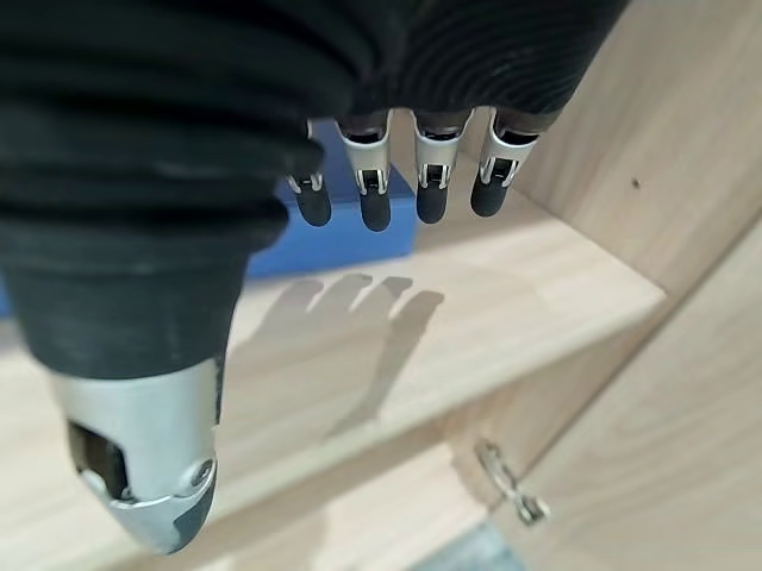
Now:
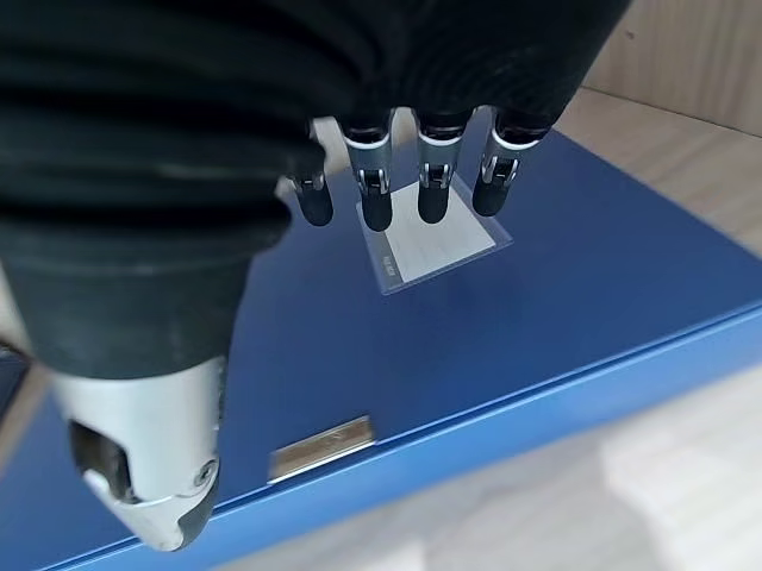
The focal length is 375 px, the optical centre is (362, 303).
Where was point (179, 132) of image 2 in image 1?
on the gripper
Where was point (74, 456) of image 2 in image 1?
on the gripper
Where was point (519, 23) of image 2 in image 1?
on the gripper
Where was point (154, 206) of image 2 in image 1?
on the gripper
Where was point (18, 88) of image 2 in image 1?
on the gripper
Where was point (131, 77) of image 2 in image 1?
on the gripper
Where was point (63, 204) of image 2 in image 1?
on the gripper
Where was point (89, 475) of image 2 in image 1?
on the gripper
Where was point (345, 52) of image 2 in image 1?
on the gripper
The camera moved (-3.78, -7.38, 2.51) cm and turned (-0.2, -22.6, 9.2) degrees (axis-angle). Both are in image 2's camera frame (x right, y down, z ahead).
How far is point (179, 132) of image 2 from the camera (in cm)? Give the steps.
In image 1: it moves with the camera, so can't triangulate
Depth by eye ≈ 4.4 cm
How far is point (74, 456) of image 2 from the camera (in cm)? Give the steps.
In image 1: it moves with the camera, so can't triangulate
Depth by eye ≈ 6.7 cm
